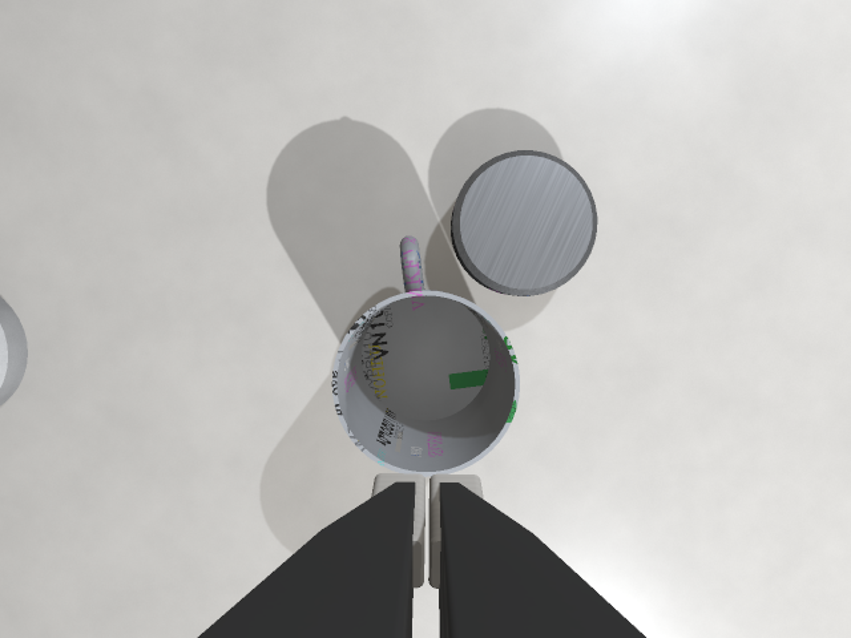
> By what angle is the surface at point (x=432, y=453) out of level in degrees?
90°
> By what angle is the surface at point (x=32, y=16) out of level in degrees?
0°
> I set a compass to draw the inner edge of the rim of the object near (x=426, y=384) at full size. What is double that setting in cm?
8.4 cm
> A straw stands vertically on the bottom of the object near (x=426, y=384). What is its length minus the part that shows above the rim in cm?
9.8 cm
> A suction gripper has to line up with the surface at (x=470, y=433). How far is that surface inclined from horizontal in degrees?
90°
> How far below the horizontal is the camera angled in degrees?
86°
